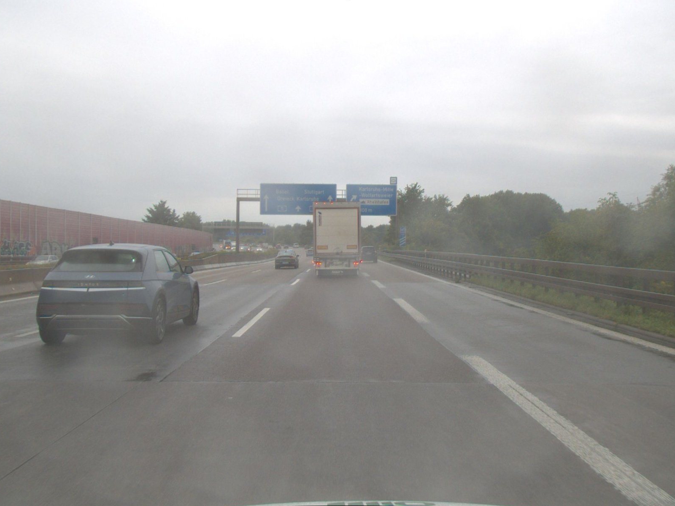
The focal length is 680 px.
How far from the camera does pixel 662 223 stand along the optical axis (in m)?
21.5

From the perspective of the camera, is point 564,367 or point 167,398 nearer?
point 167,398

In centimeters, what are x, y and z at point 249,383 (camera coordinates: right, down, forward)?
(-102, 145, 793)

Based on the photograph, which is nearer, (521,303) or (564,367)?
(564,367)

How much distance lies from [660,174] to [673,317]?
2377 centimetres

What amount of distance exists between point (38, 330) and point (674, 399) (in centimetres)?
778

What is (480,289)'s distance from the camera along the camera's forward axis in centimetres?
2544

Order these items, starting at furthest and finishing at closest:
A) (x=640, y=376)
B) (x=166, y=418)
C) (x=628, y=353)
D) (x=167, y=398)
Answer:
1. (x=628, y=353)
2. (x=640, y=376)
3. (x=167, y=398)
4. (x=166, y=418)

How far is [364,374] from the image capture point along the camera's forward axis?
8.60 m

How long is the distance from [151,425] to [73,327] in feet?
12.0

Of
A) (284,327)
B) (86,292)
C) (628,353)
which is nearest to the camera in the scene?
(86,292)

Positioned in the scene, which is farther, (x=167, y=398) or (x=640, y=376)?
(x=640, y=376)

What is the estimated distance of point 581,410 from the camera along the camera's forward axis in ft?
22.0

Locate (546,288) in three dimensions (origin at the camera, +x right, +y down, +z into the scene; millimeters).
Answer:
(6708, 1086, 21827)

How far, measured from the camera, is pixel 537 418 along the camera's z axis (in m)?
6.22

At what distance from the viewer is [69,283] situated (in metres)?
9.16

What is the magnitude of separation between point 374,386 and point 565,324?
25.7 feet

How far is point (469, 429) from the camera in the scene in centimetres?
590

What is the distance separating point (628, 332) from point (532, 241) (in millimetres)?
20162

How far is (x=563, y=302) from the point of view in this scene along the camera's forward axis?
17.7 meters

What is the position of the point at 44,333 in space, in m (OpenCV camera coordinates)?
(-3.85, 1.00, 8.98)

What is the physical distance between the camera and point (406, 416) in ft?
20.8

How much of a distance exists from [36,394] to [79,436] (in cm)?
366
